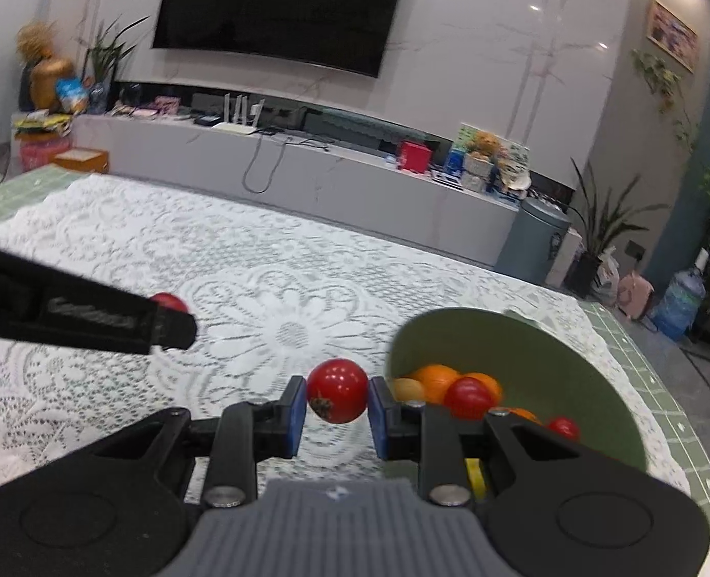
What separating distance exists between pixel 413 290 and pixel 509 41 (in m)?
1.753

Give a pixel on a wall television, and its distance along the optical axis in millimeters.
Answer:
(278, 6), 1436 millimeters

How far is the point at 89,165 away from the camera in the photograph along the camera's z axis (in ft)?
5.066

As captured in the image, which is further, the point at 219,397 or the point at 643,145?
the point at 643,145

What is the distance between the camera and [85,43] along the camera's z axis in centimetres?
152.1

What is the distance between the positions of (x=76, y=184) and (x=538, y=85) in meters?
1.977

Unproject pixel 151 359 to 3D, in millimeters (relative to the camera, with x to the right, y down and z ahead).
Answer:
(-156, 54, 263)

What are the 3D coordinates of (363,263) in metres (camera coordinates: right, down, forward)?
(0.011, -0.032, 0.501)

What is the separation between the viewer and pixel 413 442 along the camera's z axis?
3.73 inches

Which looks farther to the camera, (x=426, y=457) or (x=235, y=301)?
(x=235, y=301)

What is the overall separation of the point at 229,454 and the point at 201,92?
2.149 meters

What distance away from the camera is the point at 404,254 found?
56.3 cm

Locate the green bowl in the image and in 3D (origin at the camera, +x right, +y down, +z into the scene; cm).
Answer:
(549, 360), at (16.0, 5.8, 28.2)

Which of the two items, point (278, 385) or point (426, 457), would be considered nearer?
point (426, 457)

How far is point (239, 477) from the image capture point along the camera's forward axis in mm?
61

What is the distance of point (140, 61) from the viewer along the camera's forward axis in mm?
1634

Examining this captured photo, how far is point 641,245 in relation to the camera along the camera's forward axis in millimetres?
1930

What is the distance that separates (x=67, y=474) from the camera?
0.049 metres

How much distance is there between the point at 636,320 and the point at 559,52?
5.049 ft
